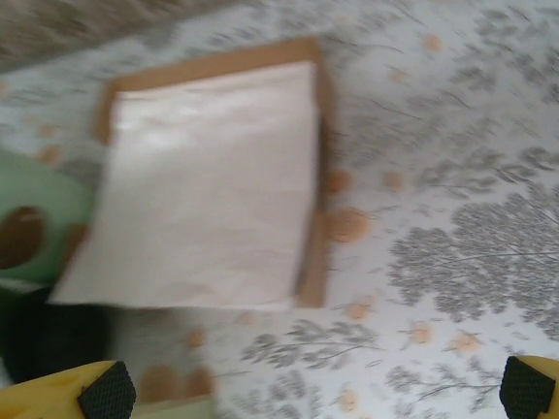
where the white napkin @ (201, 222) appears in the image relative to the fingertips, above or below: above
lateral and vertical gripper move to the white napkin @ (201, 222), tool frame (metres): left by 0.085 and down by 0.044
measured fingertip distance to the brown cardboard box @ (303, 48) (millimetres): 284
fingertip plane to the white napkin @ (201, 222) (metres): 0.197
